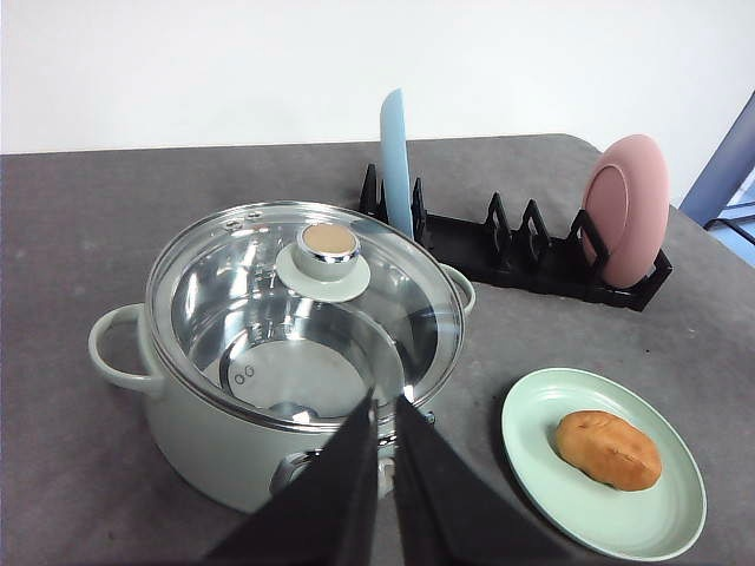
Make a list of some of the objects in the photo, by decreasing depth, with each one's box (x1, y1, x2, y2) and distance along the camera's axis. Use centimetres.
- black dish rack: [359, 164, 672, 311]; 75.7 cm
- pink plate: [582, 134, 669, 288]; 65.9 cm
- light blue plate: [380, 90, 413, 239]; 59.3 cm
- glass pot lid: [145, 202, 464, 432]; 51.3 cm
- light green plate: [501, 368, 707, 561]; 50.0 cm
- bread roll: [556, 410, 662, 491]; 49.3 cm

